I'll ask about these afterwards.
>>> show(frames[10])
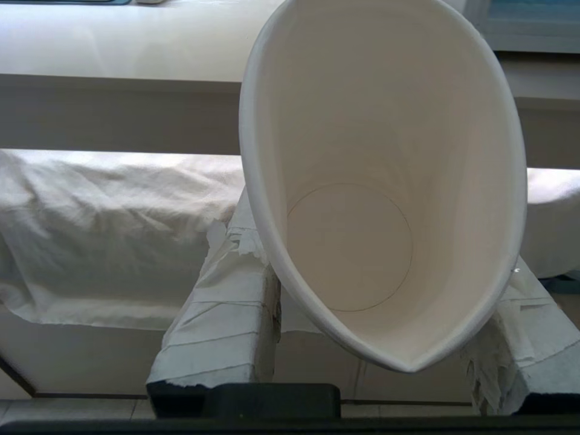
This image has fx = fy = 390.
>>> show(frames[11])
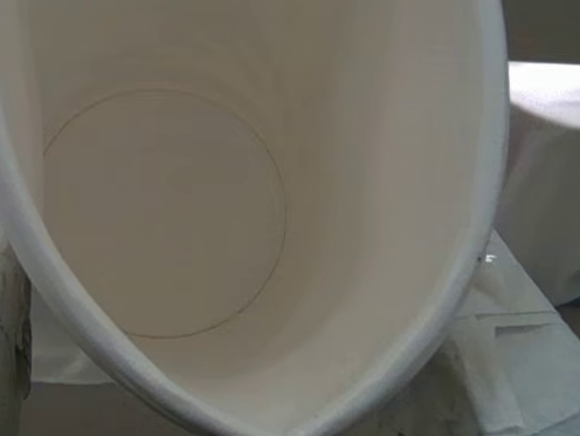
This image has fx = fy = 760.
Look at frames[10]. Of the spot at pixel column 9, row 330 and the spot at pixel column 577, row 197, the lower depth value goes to the spot at pixel column 577, row 197.
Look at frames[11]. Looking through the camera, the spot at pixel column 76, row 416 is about 86.5 cm away.
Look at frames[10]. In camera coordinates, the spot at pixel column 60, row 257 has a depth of 83.8 cm.
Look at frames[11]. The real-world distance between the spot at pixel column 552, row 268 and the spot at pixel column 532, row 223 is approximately 6.7 cm.
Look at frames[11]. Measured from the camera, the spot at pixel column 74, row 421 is 87.4 cm away.
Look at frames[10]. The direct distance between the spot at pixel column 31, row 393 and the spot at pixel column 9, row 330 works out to 30.9 cm.
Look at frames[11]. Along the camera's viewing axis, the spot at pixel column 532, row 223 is 85.0 cm out.
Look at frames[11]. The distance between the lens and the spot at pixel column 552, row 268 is 88.6 cm.
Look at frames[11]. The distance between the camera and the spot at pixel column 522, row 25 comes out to 55.2 cm.
